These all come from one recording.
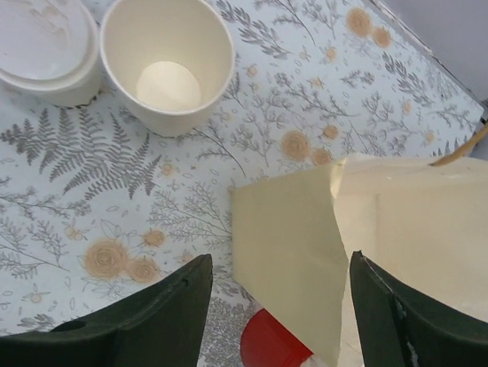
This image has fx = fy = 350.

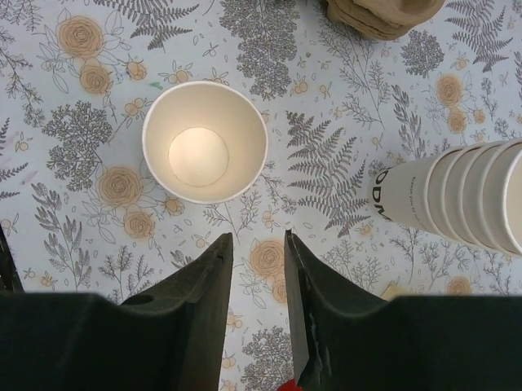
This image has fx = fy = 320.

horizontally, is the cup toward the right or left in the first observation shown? left
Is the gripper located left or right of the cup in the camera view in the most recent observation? left
